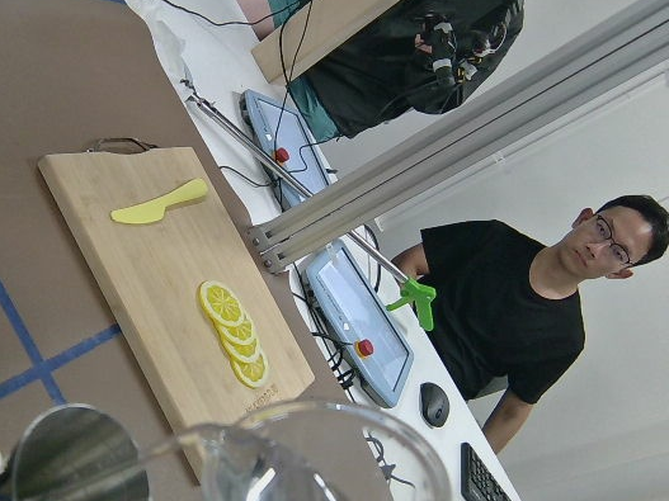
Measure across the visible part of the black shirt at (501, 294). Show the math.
Physical size ~ 49.4 cm
Edge pixels: (493, 221), (513, 391)
Size in pixels = sqrt((513 - 493)**2 + (391 - 221)**2) = 171 px
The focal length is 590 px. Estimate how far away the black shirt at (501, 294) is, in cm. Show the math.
Distance = focal length * physical size / size in pixels = 590 * 49.4 / 171 = 170.4 cm
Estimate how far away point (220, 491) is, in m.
0.22
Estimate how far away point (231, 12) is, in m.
1.42
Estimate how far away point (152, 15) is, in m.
0.96
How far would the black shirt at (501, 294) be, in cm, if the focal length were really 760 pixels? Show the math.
Distance = focal length * physical size / size in pixels = 760 * 49.4 / 171 = 219.6 cm
